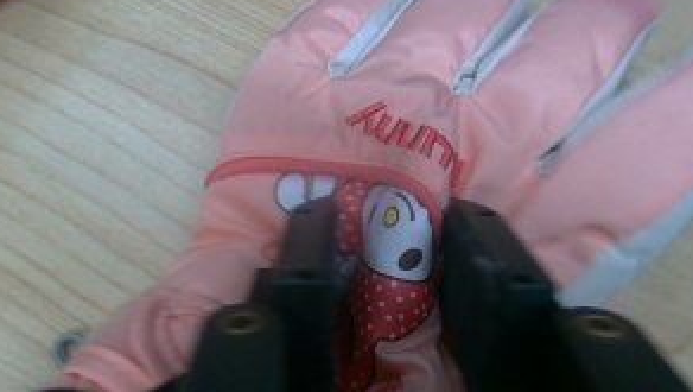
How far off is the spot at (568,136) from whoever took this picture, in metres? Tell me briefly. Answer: Around 0.122 m.
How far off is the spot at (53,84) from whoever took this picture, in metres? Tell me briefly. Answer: Around 0.137 m.
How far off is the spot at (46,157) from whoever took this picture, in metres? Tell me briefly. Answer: Around 0.129 m.
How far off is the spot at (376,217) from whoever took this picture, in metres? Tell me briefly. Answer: Around 0.098 m.
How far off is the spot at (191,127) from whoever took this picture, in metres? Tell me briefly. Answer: Around 0.139 m.
